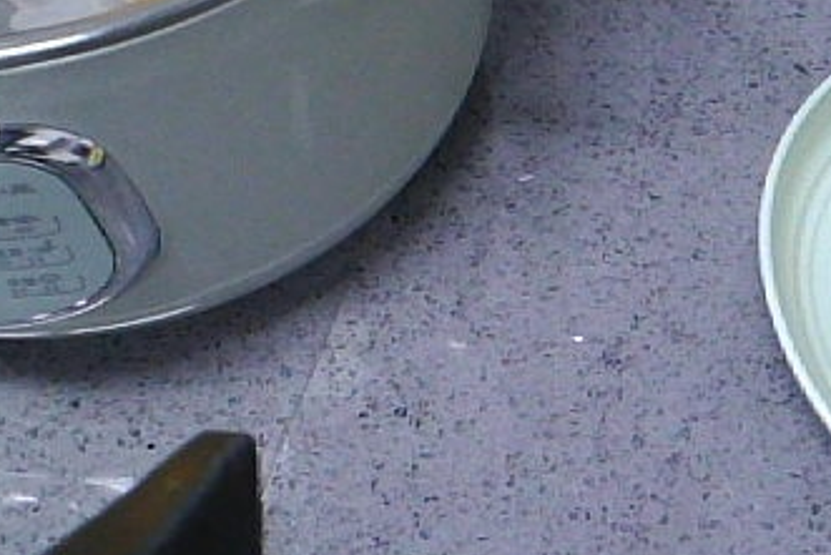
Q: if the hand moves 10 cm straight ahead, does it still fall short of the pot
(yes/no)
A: Yes
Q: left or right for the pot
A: Left
